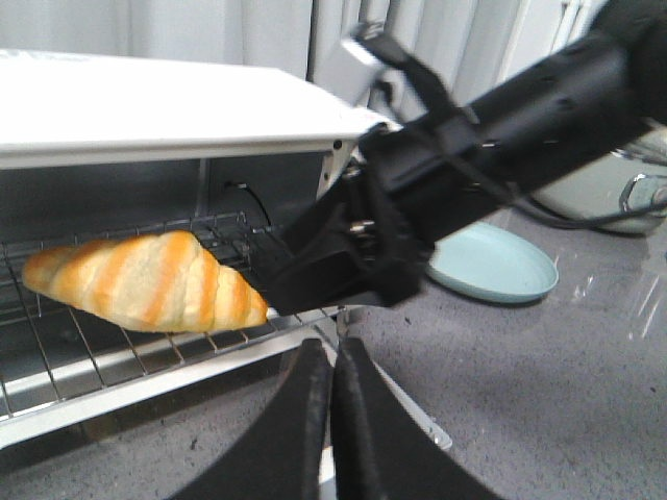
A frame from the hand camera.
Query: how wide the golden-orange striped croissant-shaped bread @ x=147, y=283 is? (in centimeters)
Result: Best guess: 6 centimeters.
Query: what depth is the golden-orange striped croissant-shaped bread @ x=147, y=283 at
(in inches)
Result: Maybe 12 inches.
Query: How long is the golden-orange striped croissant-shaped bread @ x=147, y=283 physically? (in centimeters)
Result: It measures roughly 14 centimeters.
